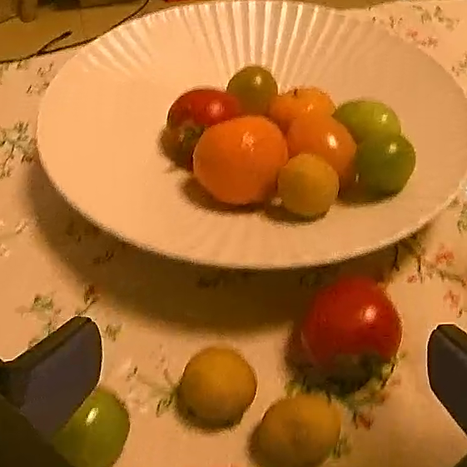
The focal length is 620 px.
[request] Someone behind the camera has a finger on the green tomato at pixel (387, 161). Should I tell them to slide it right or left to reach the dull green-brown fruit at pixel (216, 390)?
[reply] left
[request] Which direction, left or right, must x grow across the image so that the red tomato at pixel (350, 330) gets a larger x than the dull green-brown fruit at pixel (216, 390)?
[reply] right
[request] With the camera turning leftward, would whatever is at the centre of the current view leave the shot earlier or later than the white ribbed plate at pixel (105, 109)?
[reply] earlier
